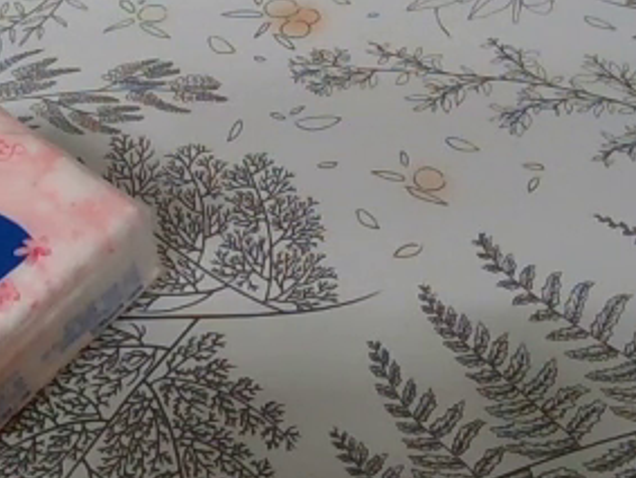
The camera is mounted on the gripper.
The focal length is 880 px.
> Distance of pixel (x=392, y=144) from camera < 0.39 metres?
yes
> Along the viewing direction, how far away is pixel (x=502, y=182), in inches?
roughly 8.4 inches
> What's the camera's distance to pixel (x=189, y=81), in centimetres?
roughly 23.0 centimetres
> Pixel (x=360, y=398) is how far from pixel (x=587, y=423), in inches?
roughly 1.7 inches
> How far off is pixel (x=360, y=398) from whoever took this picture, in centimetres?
roughly 18.1 centimetres
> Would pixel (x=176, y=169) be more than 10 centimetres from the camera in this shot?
yes
